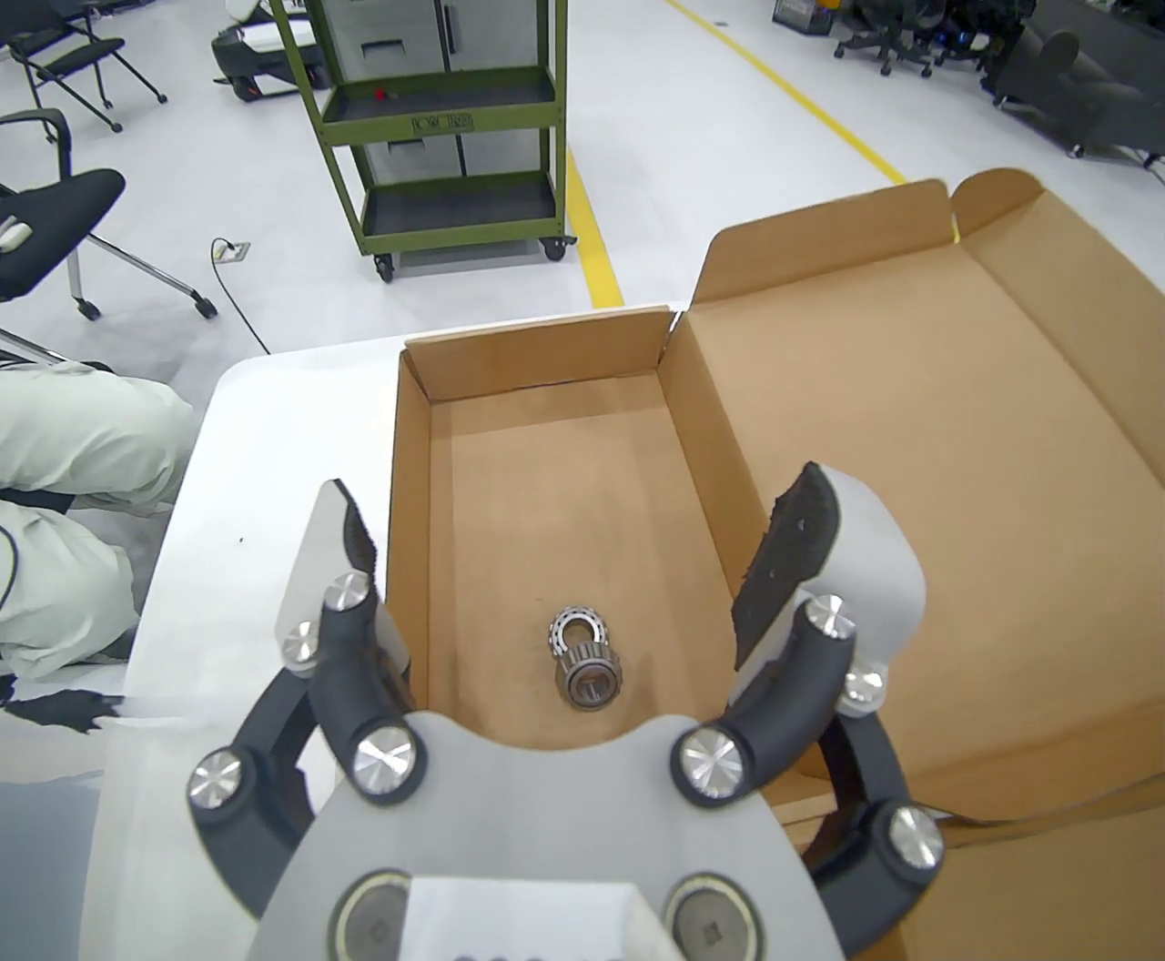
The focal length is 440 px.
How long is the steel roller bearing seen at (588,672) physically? 2.3 inches
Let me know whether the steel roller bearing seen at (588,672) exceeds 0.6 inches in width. yes
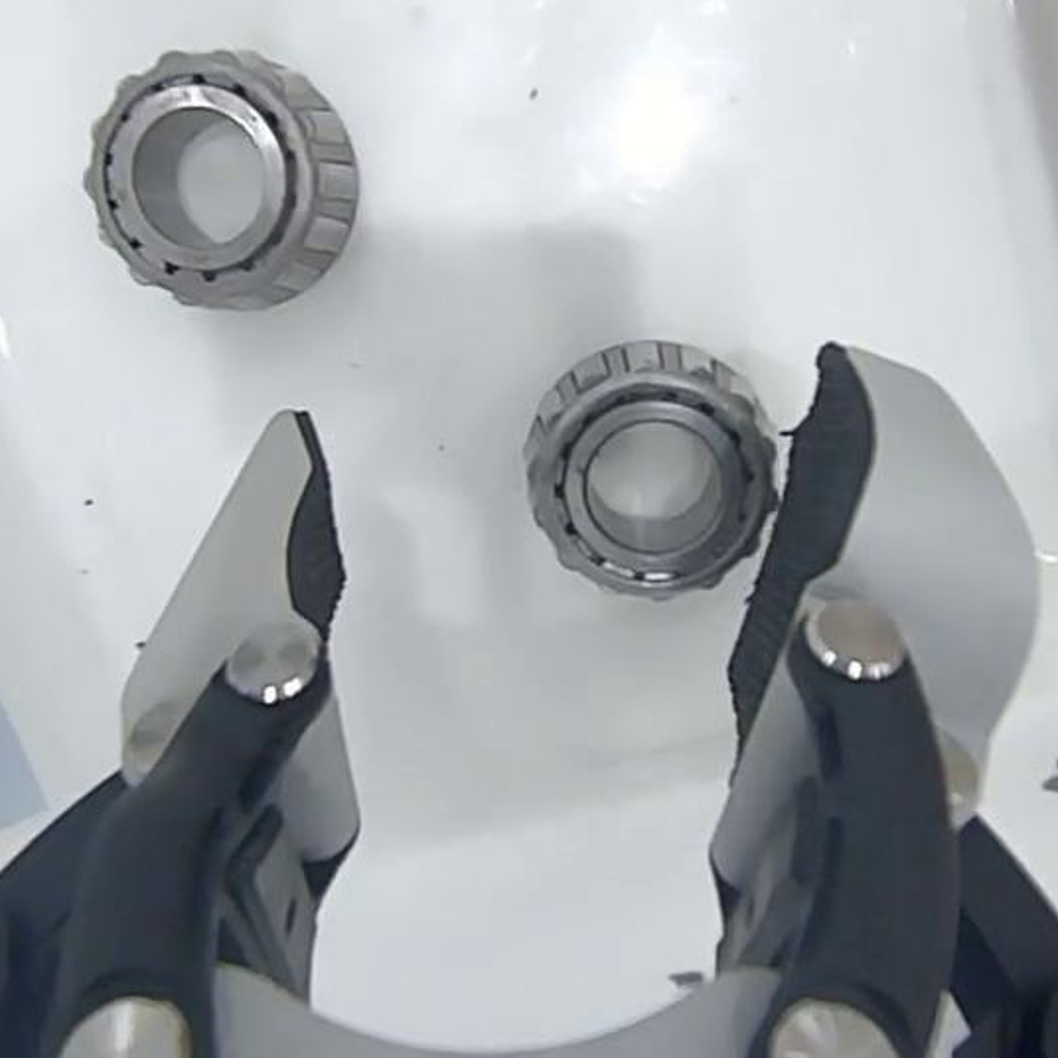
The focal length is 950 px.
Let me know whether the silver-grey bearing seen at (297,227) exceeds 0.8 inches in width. yes
